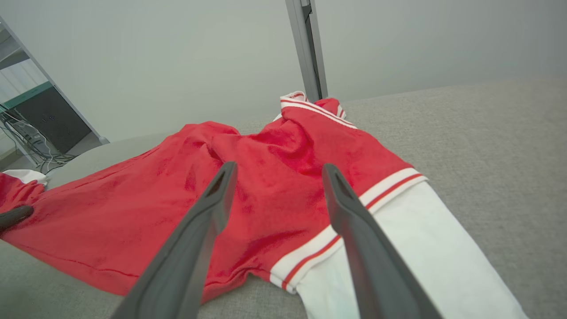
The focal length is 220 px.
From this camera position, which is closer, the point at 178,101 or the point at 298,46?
the point at 298,46

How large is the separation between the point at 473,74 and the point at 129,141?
857 mm

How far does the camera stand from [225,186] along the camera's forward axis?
90 mm

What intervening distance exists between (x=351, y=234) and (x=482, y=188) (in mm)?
170

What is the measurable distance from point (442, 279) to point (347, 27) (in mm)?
561

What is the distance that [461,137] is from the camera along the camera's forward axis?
8.70 inches

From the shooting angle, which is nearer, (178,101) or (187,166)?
(187,166)

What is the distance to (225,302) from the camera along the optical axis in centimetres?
15.7

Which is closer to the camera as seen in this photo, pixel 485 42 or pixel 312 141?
pixel 312 141

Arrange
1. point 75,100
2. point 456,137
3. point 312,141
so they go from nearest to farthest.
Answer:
point 312,141 < point 456,137 < point 75,100

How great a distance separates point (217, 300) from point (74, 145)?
2309 millimetres

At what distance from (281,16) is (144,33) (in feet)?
1.384

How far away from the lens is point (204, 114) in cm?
79.1

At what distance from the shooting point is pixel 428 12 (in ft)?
1.544

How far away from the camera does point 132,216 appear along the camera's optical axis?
228 mm

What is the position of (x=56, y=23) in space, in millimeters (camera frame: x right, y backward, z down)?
(-742, -662, -438)

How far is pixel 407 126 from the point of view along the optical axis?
25.9cm

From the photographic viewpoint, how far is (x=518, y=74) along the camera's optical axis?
496 mm

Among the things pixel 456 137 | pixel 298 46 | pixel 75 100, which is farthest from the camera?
pixel 75 100

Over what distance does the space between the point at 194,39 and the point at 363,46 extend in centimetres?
47.1

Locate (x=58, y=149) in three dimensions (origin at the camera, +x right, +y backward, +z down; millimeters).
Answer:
(-1753, -1624, -59)

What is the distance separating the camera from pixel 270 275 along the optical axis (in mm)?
146

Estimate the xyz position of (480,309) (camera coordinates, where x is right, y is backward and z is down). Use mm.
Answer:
(111, -114, 86)
